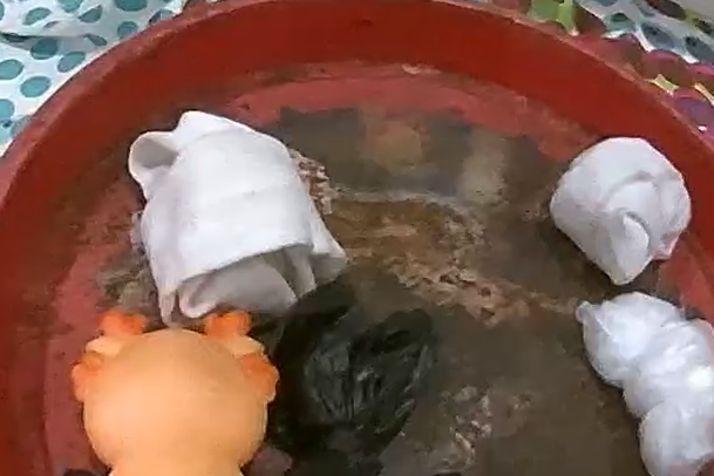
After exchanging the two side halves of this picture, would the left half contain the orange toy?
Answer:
No
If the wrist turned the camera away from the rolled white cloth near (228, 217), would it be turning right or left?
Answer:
Right
